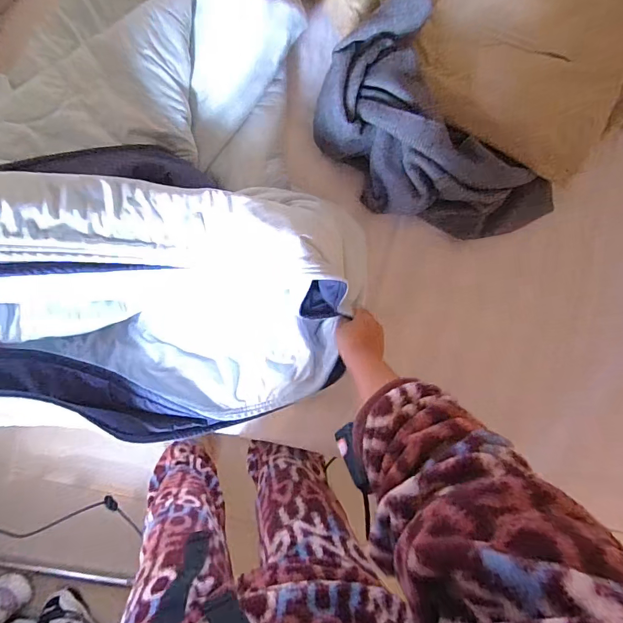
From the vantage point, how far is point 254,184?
1.984 ft

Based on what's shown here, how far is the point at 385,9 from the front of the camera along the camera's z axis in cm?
60.4

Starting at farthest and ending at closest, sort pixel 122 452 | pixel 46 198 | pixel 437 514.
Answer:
pixel 122 452 > pixel 46 198 > pixel 437 514

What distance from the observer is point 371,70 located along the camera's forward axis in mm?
607

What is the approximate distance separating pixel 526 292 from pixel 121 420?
2.415ft

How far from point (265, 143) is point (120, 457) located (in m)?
1.839

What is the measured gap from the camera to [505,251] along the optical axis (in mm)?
753

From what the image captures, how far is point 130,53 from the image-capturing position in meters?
0.527

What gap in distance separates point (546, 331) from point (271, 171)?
23.91 inches

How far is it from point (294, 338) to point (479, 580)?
0.480m

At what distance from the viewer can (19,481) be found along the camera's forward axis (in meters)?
1.659

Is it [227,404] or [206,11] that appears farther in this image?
[227,404]

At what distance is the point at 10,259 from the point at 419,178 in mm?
543

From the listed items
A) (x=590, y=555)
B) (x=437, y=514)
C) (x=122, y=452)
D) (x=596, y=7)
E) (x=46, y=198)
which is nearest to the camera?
(x=590, y=555)

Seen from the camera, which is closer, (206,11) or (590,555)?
(590,555)

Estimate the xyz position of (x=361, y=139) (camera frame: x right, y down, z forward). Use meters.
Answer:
(0.077, -0.269, 0.627)

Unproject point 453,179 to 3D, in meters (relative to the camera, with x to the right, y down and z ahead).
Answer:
(0.211, -0.199, 0.612)

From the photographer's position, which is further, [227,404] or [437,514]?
[227,404]

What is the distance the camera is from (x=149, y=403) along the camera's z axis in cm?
63.9

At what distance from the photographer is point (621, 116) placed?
2.339 feet

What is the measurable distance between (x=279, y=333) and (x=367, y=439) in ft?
1.007

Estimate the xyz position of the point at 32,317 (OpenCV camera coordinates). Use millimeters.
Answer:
(-346, 6, 498)

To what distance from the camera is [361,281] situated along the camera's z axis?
702 millimetres
